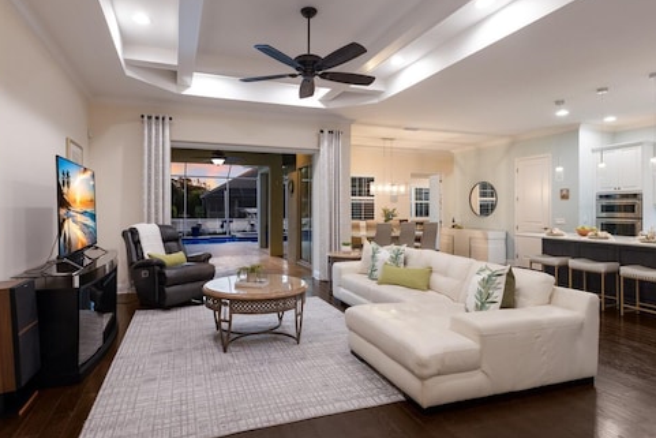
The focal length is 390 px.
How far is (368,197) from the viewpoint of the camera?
31.9 feet

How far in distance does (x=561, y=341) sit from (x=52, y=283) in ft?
11.8

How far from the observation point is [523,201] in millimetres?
8366

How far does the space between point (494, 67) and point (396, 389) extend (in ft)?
11.7

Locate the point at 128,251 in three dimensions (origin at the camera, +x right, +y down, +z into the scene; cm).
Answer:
(-248, 40, 475)

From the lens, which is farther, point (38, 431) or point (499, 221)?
point (499, 221)

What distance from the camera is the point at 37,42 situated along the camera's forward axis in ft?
10.9

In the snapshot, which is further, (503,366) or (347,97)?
(347,97)

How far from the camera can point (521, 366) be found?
2634 mm

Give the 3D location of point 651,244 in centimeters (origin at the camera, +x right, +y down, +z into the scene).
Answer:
(385, 30, 480)

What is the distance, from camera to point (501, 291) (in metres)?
2.94

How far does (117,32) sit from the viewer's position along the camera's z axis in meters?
3.91

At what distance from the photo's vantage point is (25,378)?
2358 mm

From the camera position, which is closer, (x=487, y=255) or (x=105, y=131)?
(x=105, y=131)

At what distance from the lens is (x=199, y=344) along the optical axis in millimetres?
3558

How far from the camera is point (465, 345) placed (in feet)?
8.11

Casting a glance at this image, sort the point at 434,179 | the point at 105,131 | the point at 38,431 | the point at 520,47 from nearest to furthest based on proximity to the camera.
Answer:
the point at 38,431 → the point at 520,47 → the point at 105,131 → the point at 434,179

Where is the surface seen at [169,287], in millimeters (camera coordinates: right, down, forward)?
(-1942, 829, 4700)

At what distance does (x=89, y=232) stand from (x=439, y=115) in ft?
17.9

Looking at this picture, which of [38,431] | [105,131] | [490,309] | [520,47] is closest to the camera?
[38,431]

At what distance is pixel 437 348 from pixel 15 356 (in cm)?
254

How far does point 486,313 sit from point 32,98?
4.08 metres
